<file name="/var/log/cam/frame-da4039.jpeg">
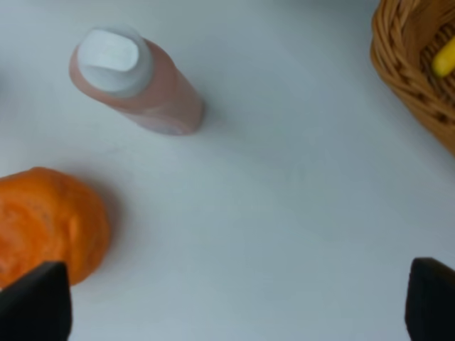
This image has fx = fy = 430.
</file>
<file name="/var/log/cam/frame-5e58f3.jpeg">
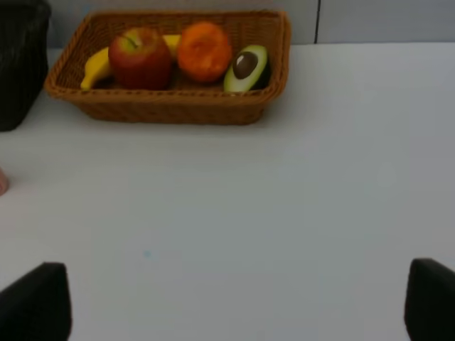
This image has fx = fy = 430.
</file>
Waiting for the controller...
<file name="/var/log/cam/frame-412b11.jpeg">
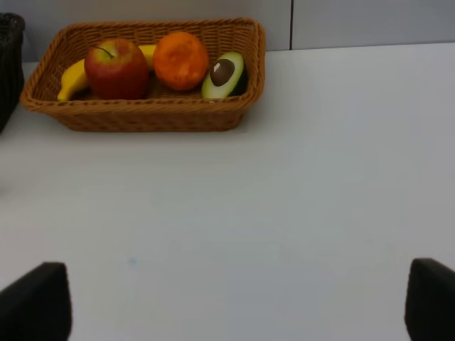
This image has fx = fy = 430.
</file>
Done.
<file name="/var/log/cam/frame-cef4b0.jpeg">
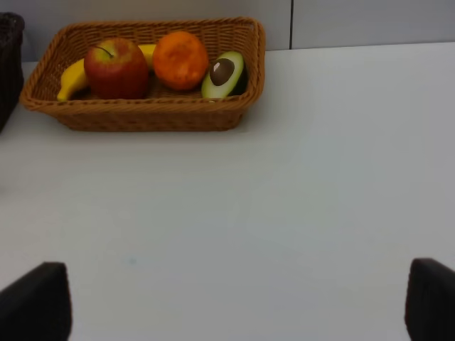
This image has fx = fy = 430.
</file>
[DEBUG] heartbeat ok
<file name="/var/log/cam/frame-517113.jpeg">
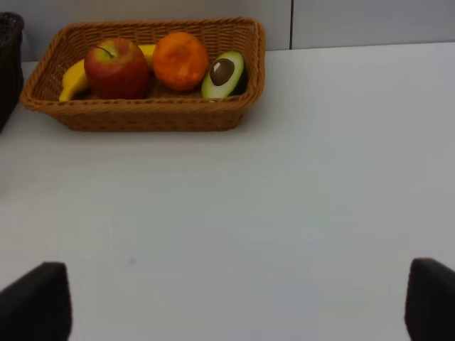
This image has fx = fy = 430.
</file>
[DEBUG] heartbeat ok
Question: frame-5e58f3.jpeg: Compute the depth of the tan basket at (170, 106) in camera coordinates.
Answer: It's roughly 51.5cm from the lens.

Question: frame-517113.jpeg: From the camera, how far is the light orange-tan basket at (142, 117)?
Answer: Approximately 52.0cm.

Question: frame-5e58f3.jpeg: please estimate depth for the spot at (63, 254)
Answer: 44.5cm.

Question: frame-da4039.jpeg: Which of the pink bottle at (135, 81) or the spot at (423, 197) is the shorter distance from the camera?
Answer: The pink bottle at (135, 81) is nearer.

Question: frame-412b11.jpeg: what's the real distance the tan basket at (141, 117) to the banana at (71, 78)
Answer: Around 11.9cm.

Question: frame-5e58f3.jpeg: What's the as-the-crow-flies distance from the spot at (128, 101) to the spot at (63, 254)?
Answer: ~18.4cm

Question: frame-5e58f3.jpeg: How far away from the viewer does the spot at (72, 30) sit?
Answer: 66.6cm.

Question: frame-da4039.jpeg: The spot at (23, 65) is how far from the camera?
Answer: I'd say 28.0cm.

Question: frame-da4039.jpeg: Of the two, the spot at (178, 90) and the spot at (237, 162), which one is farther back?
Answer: That would be the spot at (237, 162).

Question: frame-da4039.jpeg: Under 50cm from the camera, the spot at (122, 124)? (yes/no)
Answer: yes

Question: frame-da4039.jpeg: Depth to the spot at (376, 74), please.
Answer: It's 27.0cm away.

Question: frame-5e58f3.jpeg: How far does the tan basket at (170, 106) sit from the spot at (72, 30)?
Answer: About 26.7cm, straight-line.

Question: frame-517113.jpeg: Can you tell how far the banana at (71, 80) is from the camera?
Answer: Depth: 55.6cm.

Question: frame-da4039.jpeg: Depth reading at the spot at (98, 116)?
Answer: About 27.6cm.

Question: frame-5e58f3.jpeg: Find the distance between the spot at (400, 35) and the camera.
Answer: The depth is 63.1cm.

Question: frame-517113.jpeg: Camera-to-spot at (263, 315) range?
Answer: The spot at (263, 315) sits about 38.4cm away.

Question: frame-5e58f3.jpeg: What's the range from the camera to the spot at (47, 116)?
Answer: 59.5cm, roughly.

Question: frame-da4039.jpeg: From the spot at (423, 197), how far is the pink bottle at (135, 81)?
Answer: My estimate is 19.2cm.

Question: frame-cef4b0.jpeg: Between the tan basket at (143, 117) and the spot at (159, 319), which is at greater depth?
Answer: It would be the tan basket at (143, 117).

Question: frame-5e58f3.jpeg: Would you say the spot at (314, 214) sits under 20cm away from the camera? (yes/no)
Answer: no

